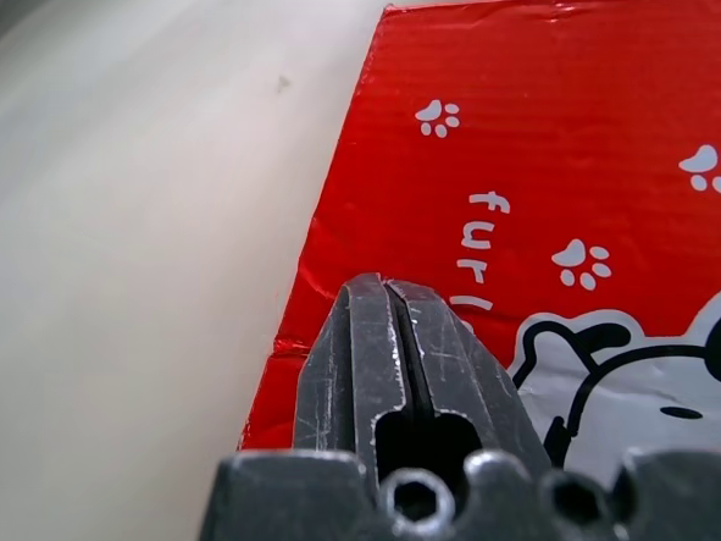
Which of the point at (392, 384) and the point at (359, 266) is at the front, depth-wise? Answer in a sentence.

The point at (392, 384) is nearer.

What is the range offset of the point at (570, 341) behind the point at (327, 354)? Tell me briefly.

3.2 cm farther.

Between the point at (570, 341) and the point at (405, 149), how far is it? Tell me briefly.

6.5 cm or so.

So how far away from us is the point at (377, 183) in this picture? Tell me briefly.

Around 13.1 cm.

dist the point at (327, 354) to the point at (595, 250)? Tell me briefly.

About 7.0 cm, straight-line.

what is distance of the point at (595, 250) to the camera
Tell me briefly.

Maybe 10.8 cm.

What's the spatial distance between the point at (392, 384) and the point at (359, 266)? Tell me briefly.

~5.8 cm

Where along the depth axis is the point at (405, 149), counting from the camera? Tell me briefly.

Depth: 13.3 cm.

